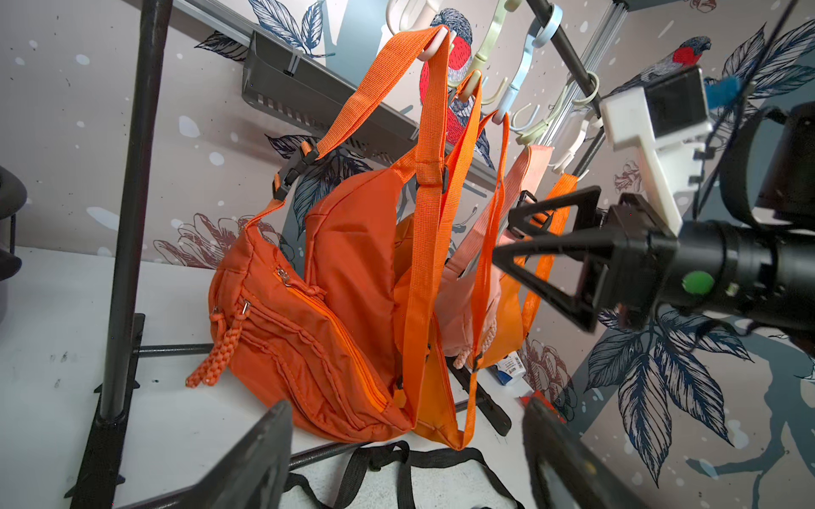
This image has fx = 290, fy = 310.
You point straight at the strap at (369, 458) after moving 4.6 centimetres left and 30.7 centimetres down.
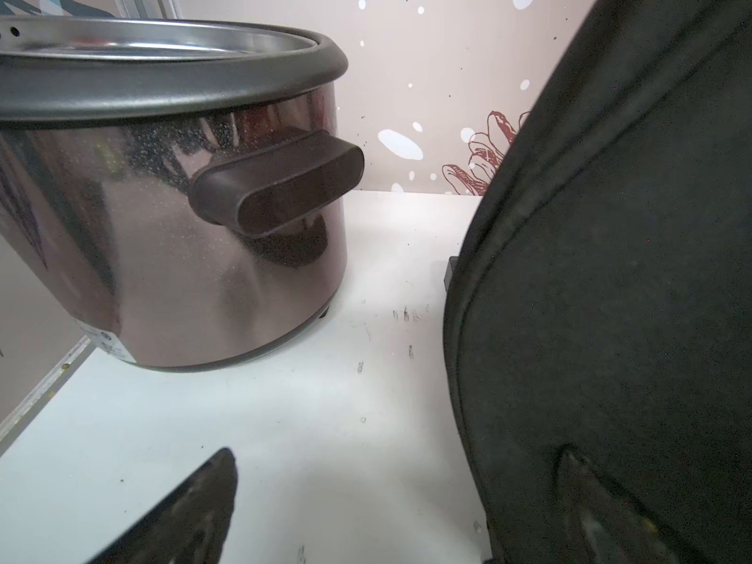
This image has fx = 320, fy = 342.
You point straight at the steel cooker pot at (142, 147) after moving 9.4 centimetres left and 7.5 centimetres up.
